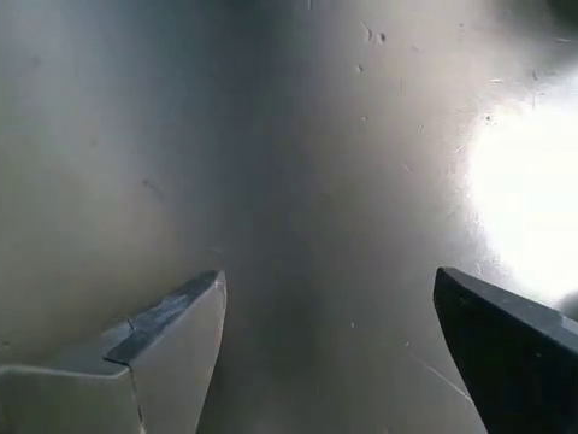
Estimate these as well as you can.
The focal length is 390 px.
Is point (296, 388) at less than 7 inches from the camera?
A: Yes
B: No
A
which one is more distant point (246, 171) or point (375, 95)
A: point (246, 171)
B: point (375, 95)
B
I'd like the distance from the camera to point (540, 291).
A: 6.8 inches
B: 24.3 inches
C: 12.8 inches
A
